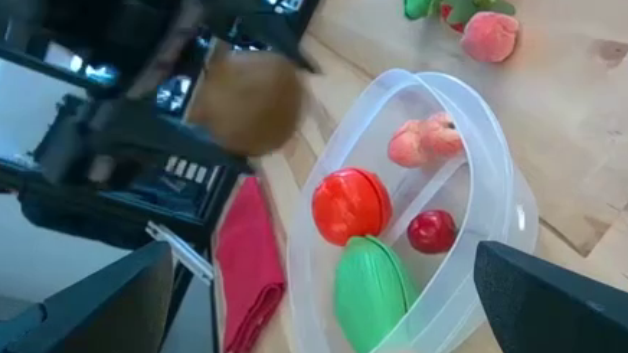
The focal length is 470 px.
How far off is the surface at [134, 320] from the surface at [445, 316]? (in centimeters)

The vector from the surface at [445, 316] to the surface at [134, 320] has a length of 16.0cm.

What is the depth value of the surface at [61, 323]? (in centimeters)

In camera coordinates, the surface at [61, 323] has a depth of 6.5cm.

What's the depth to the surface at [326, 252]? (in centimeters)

Relative to the camera, the surface at [326, 252] sits at a depth of 35.4cm.

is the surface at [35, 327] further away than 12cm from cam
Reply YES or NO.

NO

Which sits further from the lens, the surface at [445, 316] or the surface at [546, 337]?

Given the surface at [546, 337] and the surface at [445, 316], the farther one from the lens is the surface at [445, 316].

